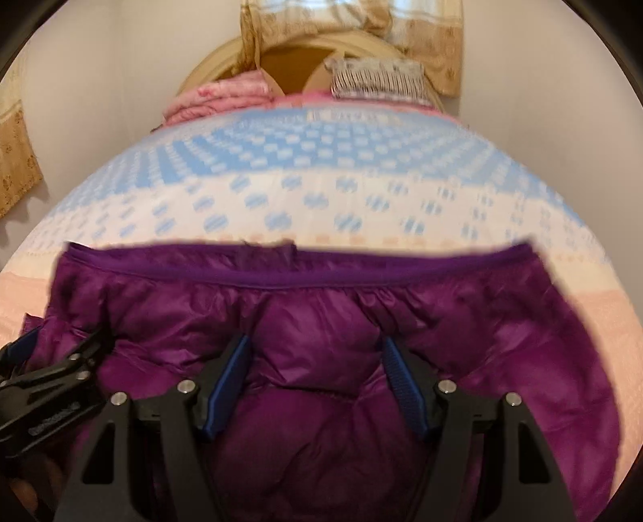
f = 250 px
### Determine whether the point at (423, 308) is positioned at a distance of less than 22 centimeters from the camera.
yes

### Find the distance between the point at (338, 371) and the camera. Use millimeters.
I'd say 103 millimeters.

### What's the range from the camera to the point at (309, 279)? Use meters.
Its depth is about 0.120 meters.

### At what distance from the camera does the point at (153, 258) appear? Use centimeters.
The depth is 12.7 centimeters.

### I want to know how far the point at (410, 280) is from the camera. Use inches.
4.7 inches or so.

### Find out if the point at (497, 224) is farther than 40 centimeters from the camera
no

